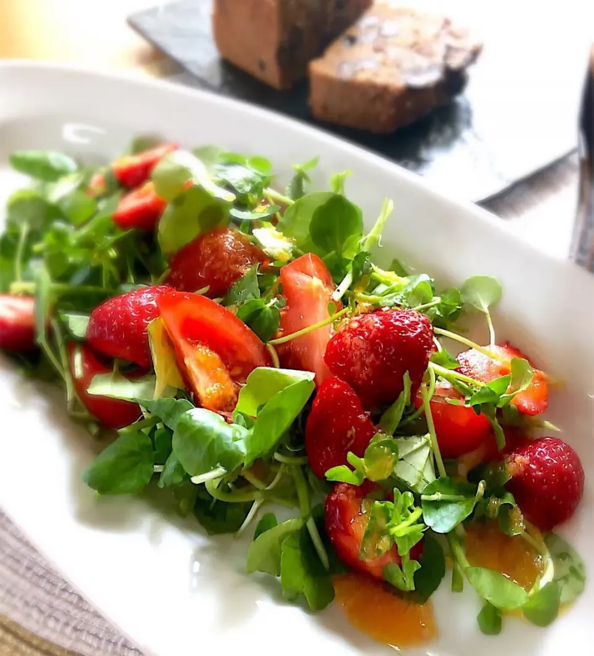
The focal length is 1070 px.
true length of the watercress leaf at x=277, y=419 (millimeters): 30
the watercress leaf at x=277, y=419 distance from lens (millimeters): 292
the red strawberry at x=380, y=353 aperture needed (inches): 1.0
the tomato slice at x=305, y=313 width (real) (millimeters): 18
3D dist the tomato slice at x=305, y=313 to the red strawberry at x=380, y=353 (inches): 1.3
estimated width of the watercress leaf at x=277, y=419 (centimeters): 1.8
